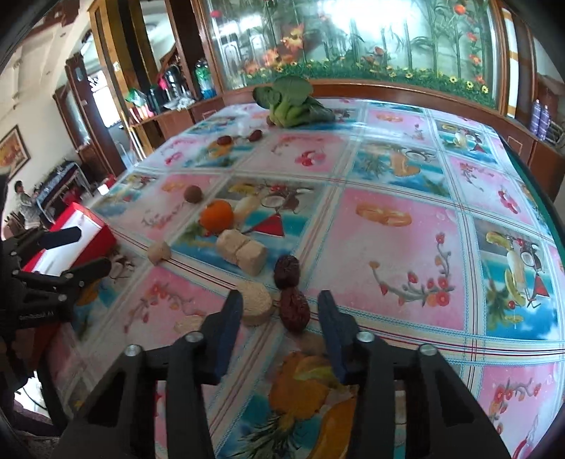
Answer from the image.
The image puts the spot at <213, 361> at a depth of 0.066 m.
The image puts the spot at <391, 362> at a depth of 0.059 m.
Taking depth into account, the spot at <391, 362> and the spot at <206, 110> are 1.620 m apart.
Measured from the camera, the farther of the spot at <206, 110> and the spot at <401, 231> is the spot at <206, 110>.
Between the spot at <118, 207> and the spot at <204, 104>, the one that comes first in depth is the spot at <118, 207>.
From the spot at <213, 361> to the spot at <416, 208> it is 0.208 m.
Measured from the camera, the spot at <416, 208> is 0.181 m away.
